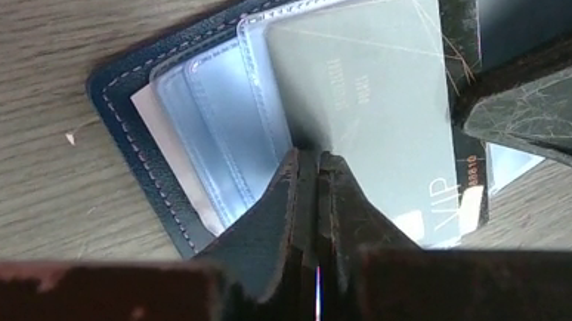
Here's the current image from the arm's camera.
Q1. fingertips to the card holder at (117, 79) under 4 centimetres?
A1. No

